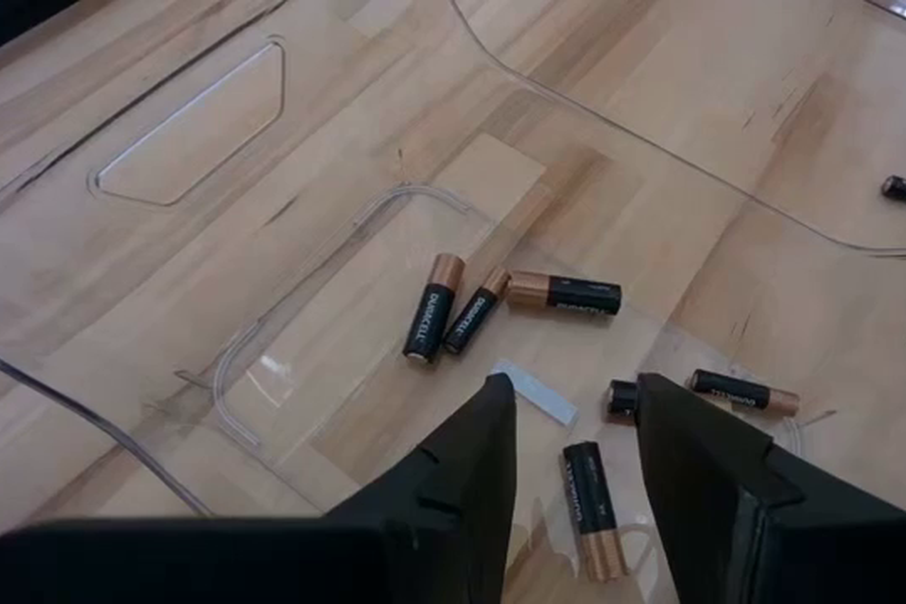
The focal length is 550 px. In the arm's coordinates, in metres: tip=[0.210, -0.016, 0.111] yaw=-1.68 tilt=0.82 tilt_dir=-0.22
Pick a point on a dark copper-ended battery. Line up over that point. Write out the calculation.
Dark copper-ended battery: pixel (537, 291)
Where the gripper would land: (508, 490)
Offset right in the picture ≈ 0.011 m
Offset up in the picture ≈ 0.082 m
Picture right, in the arm's axes = (cos(yaw), sin(yaw)) = (cos(-1.68), sin(-1.68)) = (-0.109, -0.994)
Picture up, in the arm's axes = (-sin(yaw), cos(yaw)) = (0.994, -0.109)
Move = offset right * picture right + offset up * picture up = 0.011 * (-0.109, -0.994) + 0.082 * (0.994, -0.109) = (0.080, -0.020) m
New position = tip + move = (0.210, -0.016) + (0.080, -0.020) = (0.290, -0.036) m
Length of the move = sqrt(0.080^2 + (-0.020)^2) = 0.082 m
Lined up before moving (within 0.02 m)? 0.082 >= 0.02, so no
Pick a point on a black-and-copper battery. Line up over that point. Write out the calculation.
Black-and-copper battery: pixel (437, 299)
Where the gripper would land: (508, 490)
Offset right in the picture ≈ -0.032 m
Offset up in the picture ≈ 0.076 m
Picture right, in the arm's axes = (cos(yaw), sin(yaw)) = (cos(-1.68), sin(-1.68)) = (-0.109, -0.994)
Picture up, in the arm's axes = (-sin(yaw), cos(yaw)) = (0.994, -0.109)
Move = offset right * picture right + offset up * picture up = -0.032 * (-0.109, -0.994) + 0.076 * (0.994, -0.109) = (0.079, 0.024) m
New position = tip + move = (0.210, -0.016) + (0.079, 0.024) = (0.289, 0.008) m
Length of the move = sqrt(0.079^2 + 0.024^2) = 0.083 m
Lined up before moving (within 0.02 m)? 0.083 >= 0.02, so no
